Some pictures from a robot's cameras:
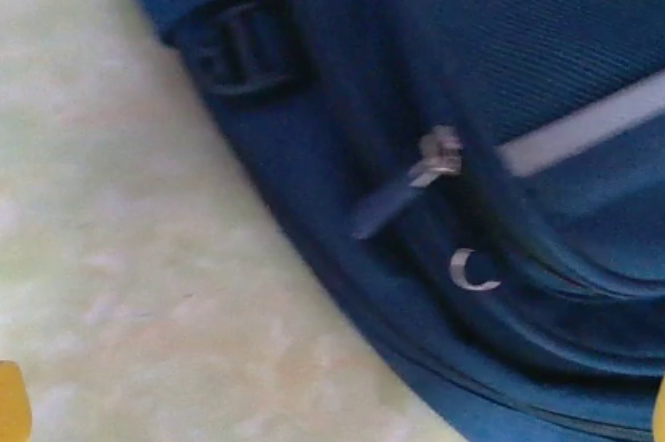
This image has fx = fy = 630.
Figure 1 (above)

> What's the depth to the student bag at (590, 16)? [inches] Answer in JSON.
{"answer_in": 7.3}
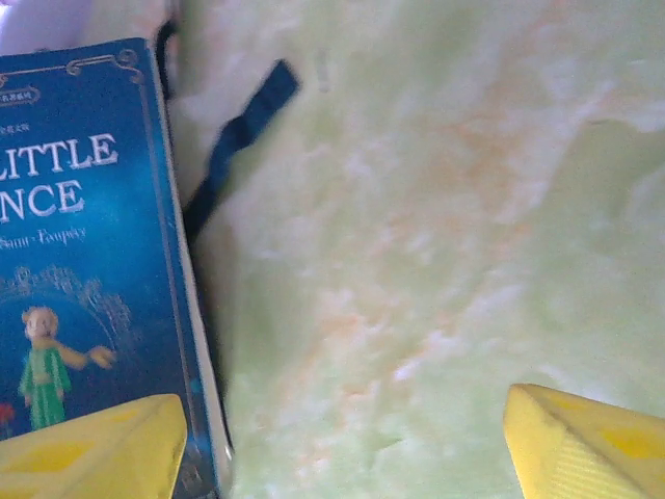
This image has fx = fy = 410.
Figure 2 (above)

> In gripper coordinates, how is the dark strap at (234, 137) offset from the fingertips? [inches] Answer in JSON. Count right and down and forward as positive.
{"right_in": -2.5, "down_in": -1.2, "forward_in": 7.4}
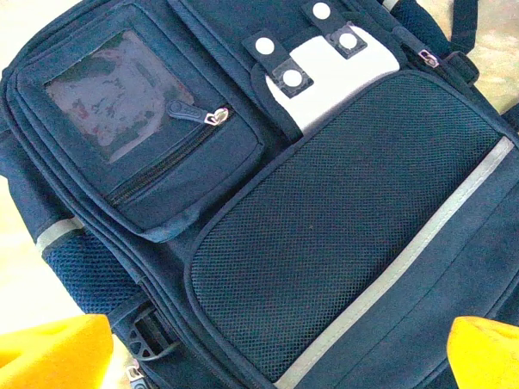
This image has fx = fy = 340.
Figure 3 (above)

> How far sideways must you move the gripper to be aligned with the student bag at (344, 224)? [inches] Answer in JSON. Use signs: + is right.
{"right_in": 1.6}
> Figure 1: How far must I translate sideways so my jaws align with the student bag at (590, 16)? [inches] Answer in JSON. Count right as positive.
{"right_in": 2.9}
